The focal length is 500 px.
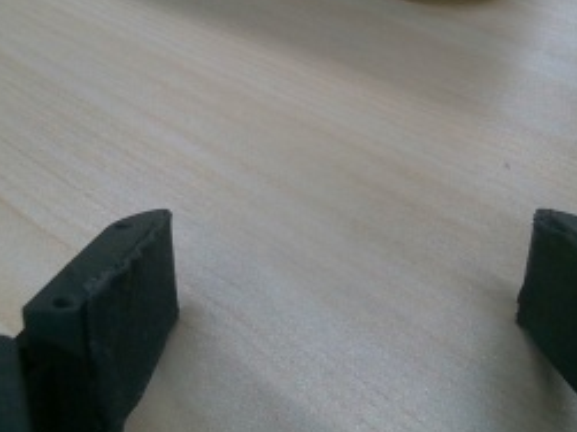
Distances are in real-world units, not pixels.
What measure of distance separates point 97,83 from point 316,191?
7.6 centimetres

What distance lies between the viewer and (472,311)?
105mm

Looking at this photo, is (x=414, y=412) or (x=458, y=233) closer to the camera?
(x=414, y=412)

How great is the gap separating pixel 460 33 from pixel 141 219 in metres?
0.123

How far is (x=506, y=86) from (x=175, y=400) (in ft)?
0.403

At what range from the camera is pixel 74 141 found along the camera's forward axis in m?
0.137

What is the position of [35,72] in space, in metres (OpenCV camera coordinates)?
(-0.077, -0.044, 0.154)

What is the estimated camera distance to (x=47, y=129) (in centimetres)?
14.0

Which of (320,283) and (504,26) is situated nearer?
(320,283)

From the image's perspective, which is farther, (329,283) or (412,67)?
(412,67)

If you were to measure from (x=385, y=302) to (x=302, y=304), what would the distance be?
0.018m

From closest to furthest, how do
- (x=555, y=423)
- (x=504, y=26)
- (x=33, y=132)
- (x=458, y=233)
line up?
(x=555, y=423) < (x=458, y=233) < (x=33, y=132) < (x=504, y=26)

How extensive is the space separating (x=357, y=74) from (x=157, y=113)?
60 millimetres

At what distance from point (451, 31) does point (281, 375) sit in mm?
122

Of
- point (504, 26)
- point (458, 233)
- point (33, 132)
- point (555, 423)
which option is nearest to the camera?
point (555, 423)

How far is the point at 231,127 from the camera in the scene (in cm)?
13.8

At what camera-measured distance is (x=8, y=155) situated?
5.30 inches

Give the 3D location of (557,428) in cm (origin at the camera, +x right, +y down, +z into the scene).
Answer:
(5.0, 4.0, 9.2)

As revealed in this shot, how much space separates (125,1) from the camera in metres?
0.173

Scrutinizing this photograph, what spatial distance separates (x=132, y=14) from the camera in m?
0.168

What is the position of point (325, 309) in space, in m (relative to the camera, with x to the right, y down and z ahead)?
(0.008, 0.020, 0.106)

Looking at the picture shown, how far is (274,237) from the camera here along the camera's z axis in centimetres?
11.7

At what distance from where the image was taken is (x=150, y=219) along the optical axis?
0.088 m
